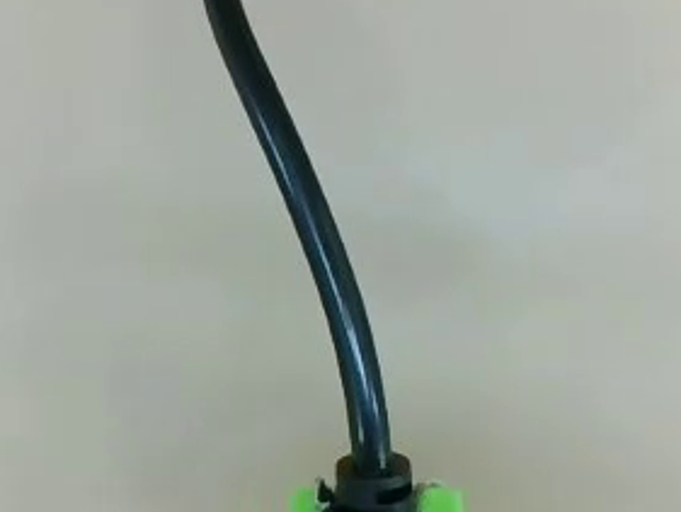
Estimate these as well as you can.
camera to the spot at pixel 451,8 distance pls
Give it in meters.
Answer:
Looks like 0.275 m.
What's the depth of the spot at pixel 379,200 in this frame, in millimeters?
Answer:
Close to 278 mm.
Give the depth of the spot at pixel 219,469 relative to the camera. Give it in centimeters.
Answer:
I'd say 28.3 cm.
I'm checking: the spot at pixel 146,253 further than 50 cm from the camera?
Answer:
No
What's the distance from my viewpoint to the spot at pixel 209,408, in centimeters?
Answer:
28.3 cm from the camera.
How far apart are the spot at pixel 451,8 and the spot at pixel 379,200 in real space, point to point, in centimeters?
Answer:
About 6.7 cm, straight-line.
